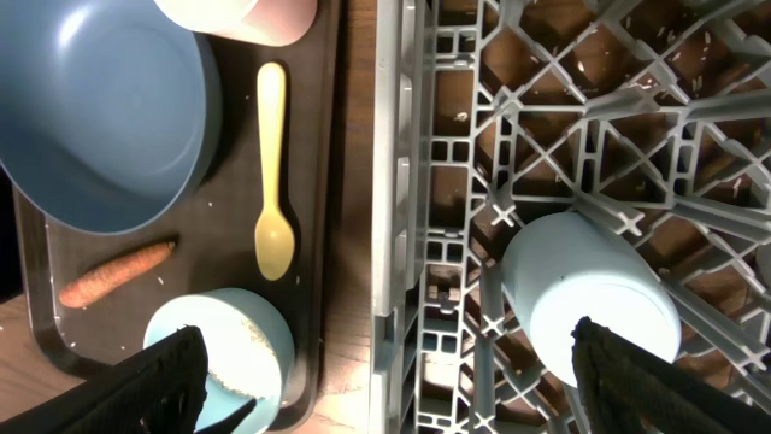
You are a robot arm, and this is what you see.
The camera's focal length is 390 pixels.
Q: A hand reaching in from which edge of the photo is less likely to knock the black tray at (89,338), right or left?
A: right
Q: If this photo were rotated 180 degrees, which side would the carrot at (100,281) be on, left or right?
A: right
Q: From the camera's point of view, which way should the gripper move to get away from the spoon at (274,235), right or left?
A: right
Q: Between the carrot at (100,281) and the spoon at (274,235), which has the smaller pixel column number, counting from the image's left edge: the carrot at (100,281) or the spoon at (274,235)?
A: the carrot
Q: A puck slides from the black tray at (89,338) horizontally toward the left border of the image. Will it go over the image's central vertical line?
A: no
